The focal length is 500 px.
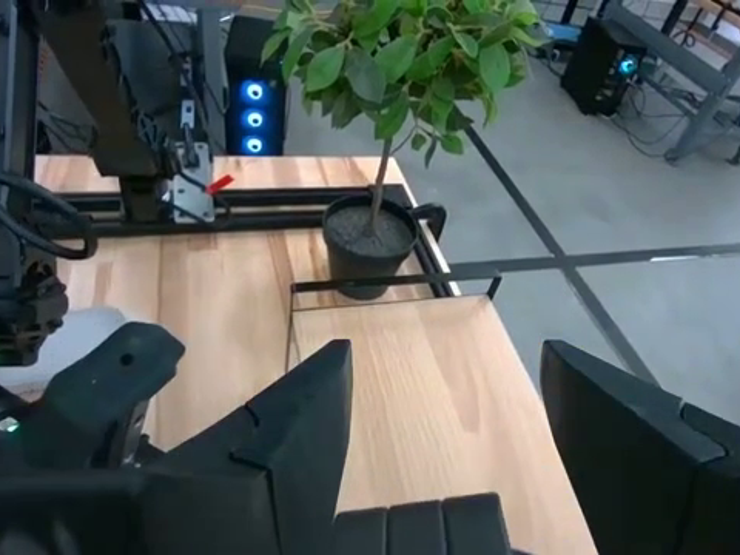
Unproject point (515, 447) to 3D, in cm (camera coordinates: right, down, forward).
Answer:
(11.7, 13.6, 39.2)

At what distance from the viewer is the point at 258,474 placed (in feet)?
0.190

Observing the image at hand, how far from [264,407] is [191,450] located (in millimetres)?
13

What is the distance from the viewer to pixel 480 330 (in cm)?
47.4

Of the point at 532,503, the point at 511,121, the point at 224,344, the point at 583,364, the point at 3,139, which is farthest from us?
the point at 511,121

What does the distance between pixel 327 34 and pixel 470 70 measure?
117 millimetres

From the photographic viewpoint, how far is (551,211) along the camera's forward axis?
7.977 ft

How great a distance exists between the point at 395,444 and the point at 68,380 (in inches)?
9.58

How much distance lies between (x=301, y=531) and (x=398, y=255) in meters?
0.548

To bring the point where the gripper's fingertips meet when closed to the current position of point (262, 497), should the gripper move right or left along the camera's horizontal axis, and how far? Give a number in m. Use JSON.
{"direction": "left", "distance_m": 0.032}

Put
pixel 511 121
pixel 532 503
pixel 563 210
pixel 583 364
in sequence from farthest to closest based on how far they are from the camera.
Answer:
pixel 511 121, pixel 563 210, pixel 532 503, pixel 583 364

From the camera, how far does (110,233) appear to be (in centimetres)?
69.0

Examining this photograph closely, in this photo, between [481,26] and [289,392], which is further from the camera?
[481,26]

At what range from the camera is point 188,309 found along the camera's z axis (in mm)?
629

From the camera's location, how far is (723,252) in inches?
95.71

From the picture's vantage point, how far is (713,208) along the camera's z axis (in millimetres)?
2717

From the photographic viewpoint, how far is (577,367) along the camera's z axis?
0.088 meters

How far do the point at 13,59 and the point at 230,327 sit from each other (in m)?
0.374

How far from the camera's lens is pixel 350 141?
8.213 ft

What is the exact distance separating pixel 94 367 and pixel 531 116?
3391 mm

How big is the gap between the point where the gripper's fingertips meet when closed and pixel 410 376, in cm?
32.5

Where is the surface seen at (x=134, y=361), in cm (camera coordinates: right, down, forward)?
(-9.4, 3.4, 20.8)

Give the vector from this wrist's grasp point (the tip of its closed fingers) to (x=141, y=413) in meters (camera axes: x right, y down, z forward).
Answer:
(-0.113, 0.038, 0.105)

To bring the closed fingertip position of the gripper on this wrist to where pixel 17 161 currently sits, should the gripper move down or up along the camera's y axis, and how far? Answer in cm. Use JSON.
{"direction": "up", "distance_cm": 8.2}

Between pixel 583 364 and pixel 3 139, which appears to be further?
pixel 3 139

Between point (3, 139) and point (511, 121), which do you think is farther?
point (511, 121)

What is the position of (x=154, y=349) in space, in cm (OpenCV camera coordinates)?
(-8.8, 3.0, 21.5)
